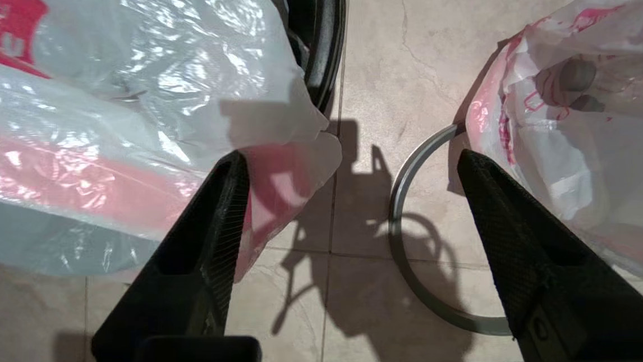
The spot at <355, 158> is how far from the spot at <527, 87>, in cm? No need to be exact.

19

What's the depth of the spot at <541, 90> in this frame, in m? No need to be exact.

0.35

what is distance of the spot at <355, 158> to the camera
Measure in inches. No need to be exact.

17

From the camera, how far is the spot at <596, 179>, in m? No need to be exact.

0.29

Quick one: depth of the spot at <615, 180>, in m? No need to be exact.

0.27

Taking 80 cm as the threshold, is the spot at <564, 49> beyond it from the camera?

No.

